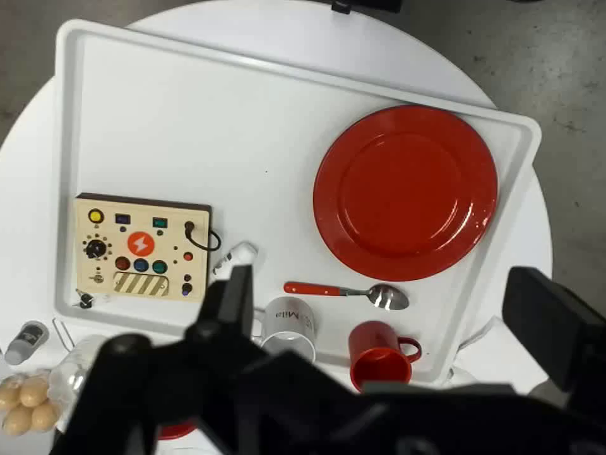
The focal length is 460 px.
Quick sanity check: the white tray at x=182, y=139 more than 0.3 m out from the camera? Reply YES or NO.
YES
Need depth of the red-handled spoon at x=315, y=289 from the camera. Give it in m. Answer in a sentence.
The red-handled spoon at x=315, y=289 sits about 0.724 m away.
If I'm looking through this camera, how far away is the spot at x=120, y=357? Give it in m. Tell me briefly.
0.101 m from the camera.
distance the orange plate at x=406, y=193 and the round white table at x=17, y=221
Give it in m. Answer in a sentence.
It's about 0.585 m.
